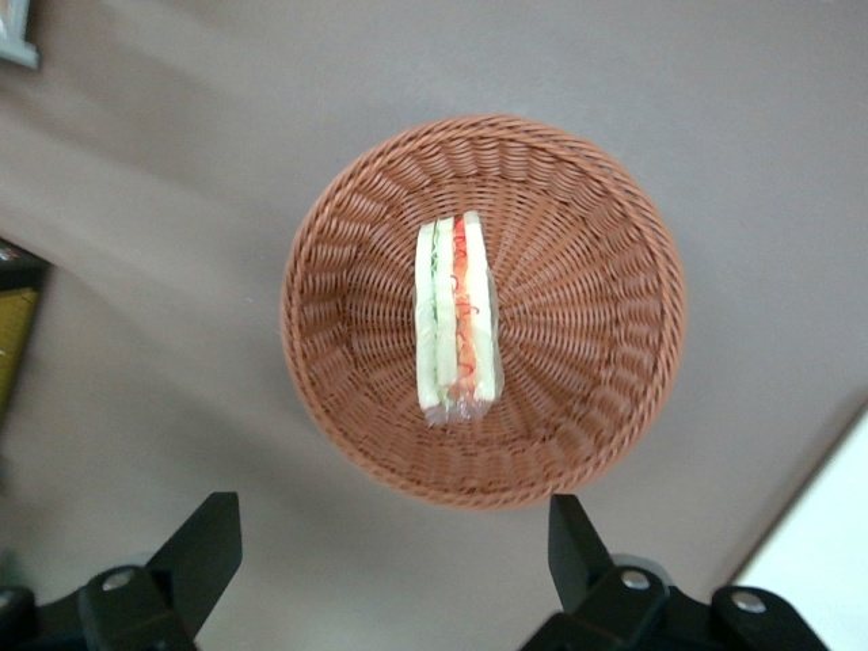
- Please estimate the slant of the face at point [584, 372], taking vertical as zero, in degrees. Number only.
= 84
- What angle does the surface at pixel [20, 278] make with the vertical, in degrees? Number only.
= 3
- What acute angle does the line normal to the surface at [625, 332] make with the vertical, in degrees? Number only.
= 62
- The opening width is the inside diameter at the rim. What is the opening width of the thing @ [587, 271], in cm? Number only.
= 27
